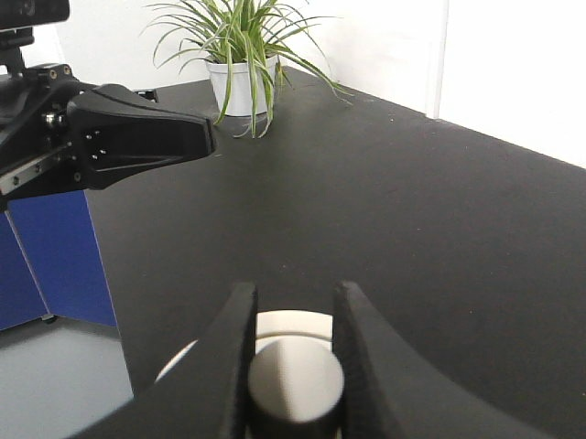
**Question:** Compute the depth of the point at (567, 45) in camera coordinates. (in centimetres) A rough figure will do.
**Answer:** 70

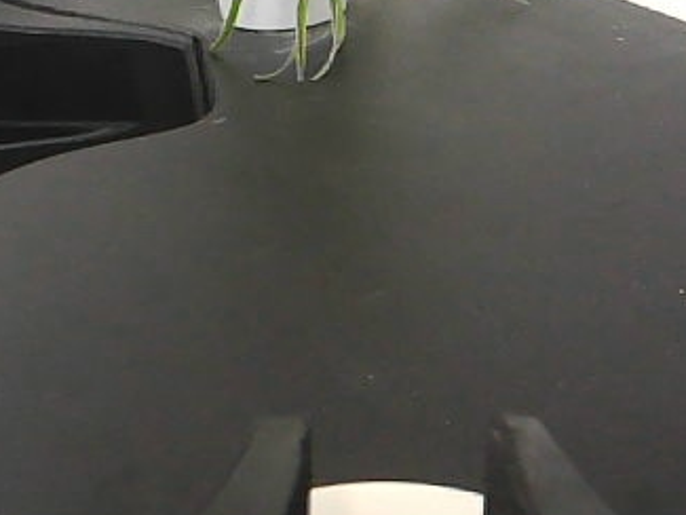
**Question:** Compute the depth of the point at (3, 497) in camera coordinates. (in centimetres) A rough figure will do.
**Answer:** 51

